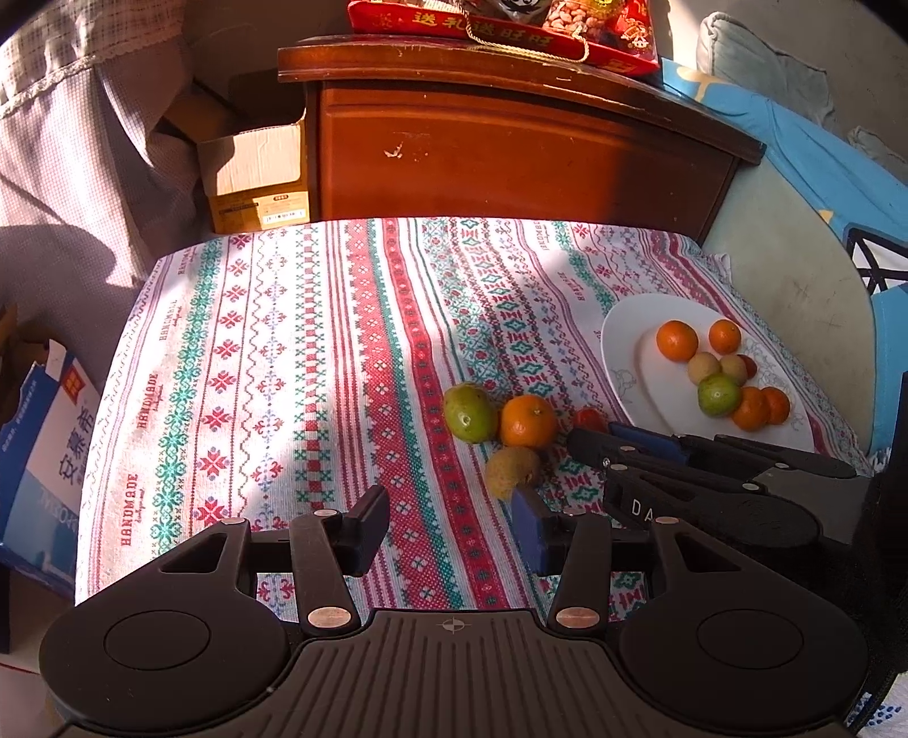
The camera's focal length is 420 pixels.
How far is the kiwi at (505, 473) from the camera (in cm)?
20.6
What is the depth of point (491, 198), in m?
0.363
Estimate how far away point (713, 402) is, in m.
0.249
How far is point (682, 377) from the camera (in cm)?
28.4
